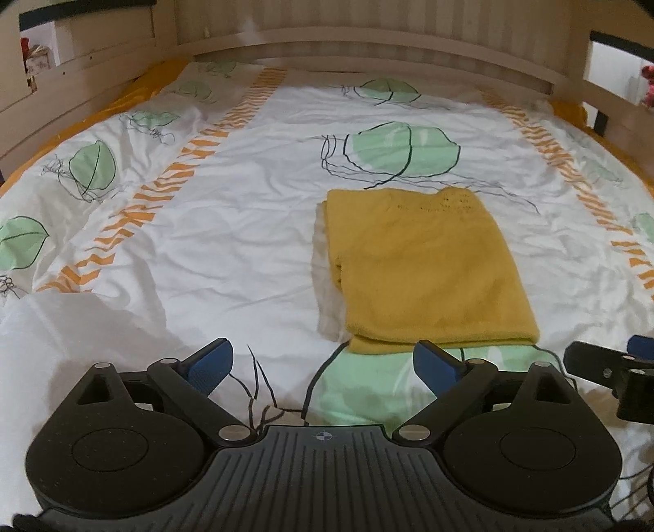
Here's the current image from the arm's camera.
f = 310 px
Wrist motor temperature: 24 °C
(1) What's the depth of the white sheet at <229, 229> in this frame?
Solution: 374mm
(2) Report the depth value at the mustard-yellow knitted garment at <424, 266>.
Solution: 290mm
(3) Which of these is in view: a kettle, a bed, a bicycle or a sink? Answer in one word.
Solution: Bed
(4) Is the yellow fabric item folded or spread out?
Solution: The yellow fabric item is folded into a neat, flat shape.
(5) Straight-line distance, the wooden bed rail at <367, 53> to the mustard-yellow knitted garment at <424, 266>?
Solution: 1213mm
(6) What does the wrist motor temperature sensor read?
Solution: 24 °C
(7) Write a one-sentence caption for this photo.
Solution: A robot gripper reaches over a leaf-patterned bed with a mustard-yellow cloth item lying on it.
